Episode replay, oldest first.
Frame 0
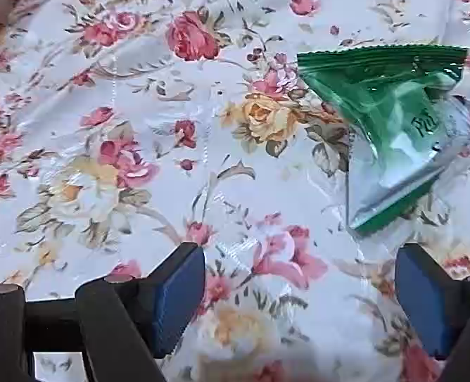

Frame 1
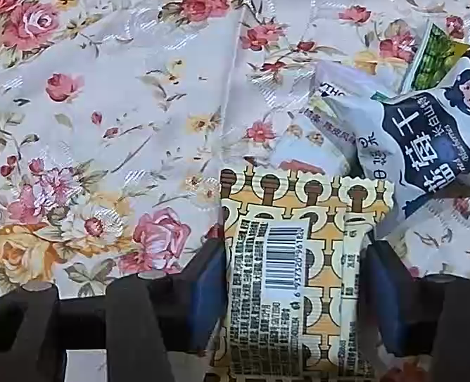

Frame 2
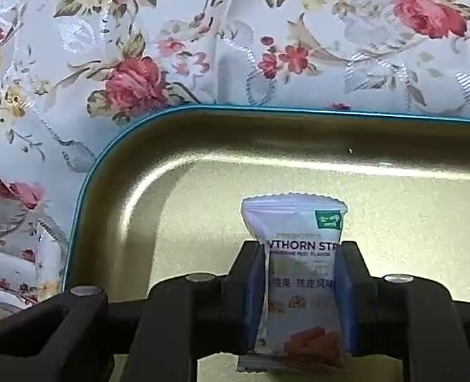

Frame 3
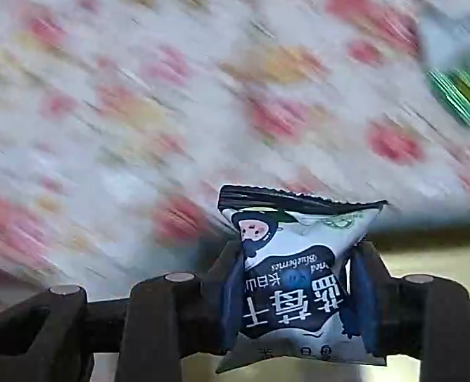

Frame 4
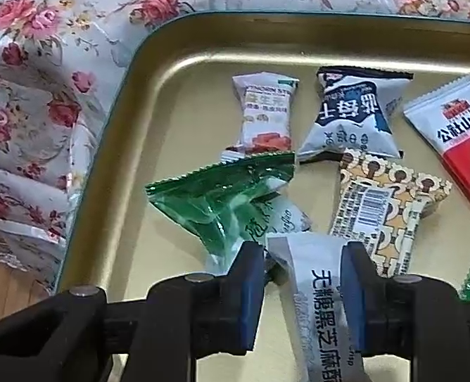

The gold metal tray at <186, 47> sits thirty centimetres from the camera.
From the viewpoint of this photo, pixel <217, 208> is twenty-three centimetres away.
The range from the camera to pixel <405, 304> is ten centimetres.
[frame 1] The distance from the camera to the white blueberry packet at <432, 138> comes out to fifteen centimetres.
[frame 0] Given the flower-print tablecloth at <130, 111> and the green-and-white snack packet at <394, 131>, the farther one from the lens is the flower-print tablecloth.
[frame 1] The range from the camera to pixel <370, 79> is twenty centimetres.
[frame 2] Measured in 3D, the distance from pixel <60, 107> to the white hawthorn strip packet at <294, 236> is ten centimetres.
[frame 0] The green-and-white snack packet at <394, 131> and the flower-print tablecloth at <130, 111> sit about eleven centimetres from each other.
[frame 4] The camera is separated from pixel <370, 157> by twenty-five centimetres.
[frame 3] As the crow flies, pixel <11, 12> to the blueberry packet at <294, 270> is twenty-four centimetres.
